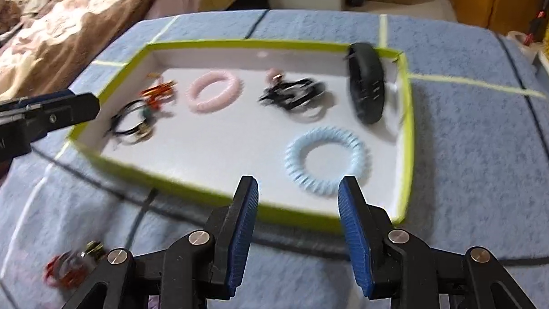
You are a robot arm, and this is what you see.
gripper opening for the pink coil (centimeters): 5.3
the pink coil range from camera (centimeters): 24.6
the tray near column 196, row 157 z distance from camera (centimeters): 20.5
the black wristband near column 366, row 79 → the pink coil near column 229, row 95 length (centimeters): 12.7
